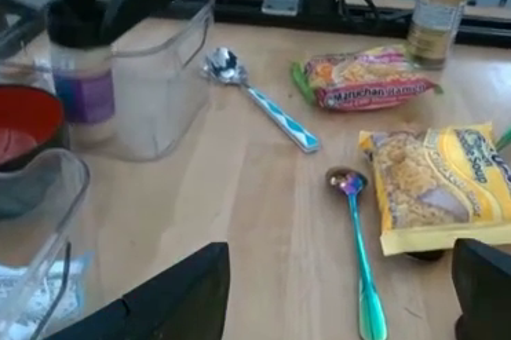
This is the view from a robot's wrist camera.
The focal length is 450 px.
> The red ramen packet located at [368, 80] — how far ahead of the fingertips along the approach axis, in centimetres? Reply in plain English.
About 36.5 cm along the axis.
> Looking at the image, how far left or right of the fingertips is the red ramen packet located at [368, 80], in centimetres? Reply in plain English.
About 6.1 cm to the right.
